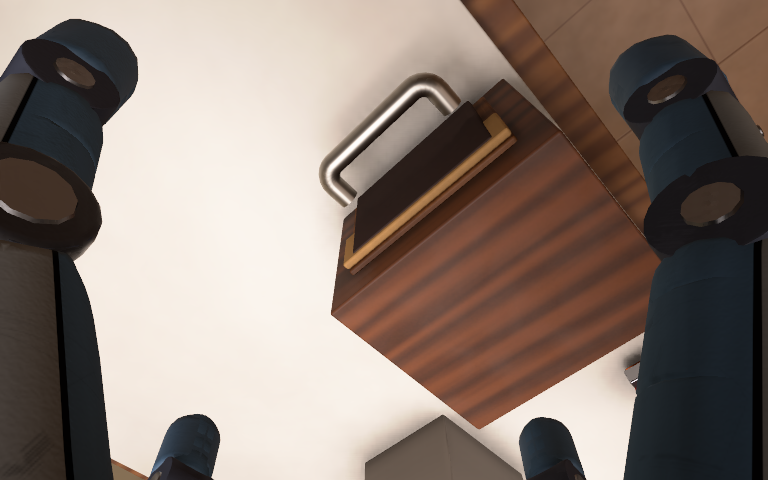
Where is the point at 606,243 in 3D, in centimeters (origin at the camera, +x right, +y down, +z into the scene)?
(13.5, 0.2, 29.1)

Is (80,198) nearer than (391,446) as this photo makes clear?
Yes

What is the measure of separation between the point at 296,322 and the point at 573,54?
3.083 feet

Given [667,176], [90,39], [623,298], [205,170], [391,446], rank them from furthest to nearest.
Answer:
[391,446]
[205,170]
[623,298]
[90,39]
[667,176]

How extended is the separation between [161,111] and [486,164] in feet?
0.865

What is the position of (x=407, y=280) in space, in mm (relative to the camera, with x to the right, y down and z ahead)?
(15, 26, 303)

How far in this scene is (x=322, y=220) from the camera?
17.08 inches

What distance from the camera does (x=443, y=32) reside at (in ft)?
1.170

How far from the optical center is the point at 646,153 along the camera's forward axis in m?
0.082

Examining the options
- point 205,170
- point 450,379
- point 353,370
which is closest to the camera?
point 450,379

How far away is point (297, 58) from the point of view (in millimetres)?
365

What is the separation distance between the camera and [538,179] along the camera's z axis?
0.269 meters

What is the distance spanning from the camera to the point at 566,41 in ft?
3.526

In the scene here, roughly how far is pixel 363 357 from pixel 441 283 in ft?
0.795

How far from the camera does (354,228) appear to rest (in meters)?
0.381

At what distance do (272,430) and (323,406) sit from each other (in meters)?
0.075

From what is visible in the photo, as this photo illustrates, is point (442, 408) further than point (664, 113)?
Yes

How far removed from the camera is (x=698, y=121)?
0.075 m

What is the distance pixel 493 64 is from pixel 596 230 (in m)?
0.159

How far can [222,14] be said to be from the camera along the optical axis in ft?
1.145

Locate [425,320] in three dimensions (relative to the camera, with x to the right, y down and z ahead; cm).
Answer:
(2.8, 5.4, 31.9)

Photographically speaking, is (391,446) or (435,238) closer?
(435,238)

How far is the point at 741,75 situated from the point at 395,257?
1.225 m
